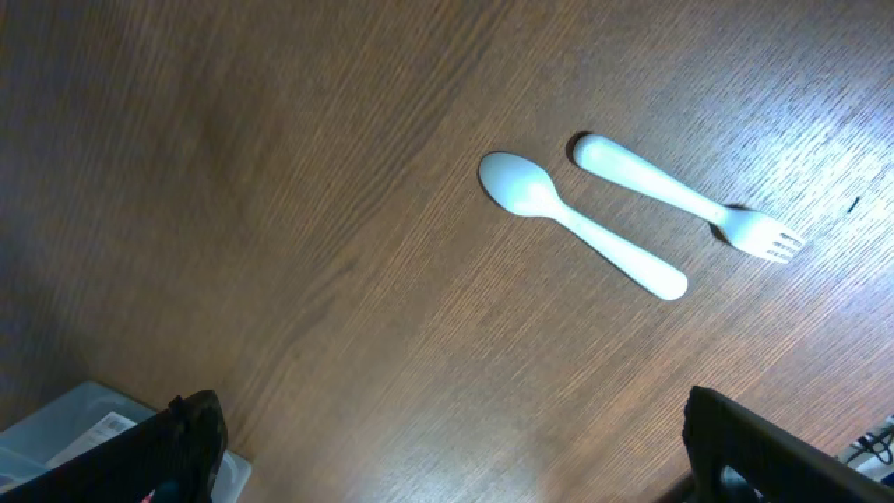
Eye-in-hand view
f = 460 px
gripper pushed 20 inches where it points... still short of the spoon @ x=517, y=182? no
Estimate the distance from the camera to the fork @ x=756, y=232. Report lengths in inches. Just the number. 10.9
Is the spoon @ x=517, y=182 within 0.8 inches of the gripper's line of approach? no
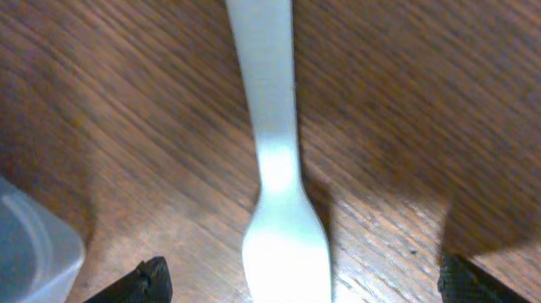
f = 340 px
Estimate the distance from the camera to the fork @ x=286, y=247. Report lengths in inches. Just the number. 3.9
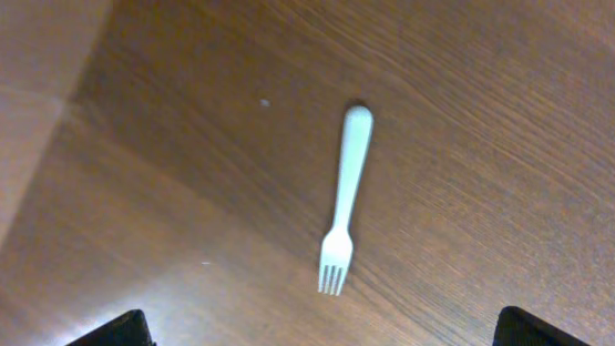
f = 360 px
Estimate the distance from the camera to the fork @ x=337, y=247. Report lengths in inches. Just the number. 12.5
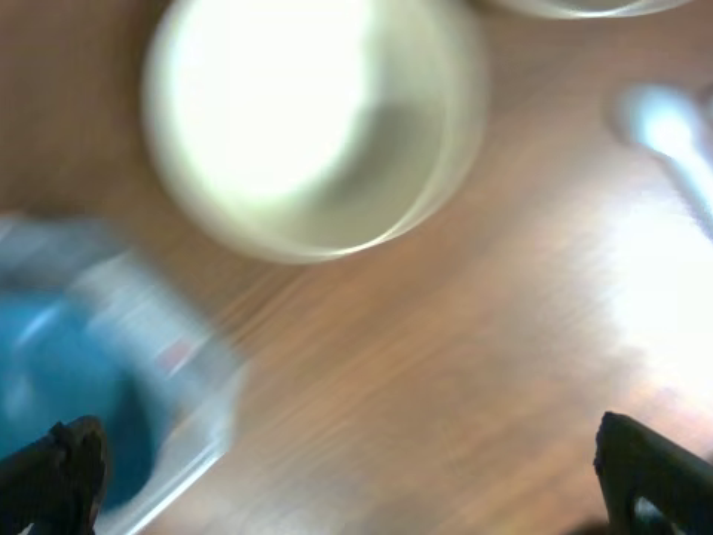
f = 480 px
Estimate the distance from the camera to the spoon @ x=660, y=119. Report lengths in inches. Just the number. 12.3
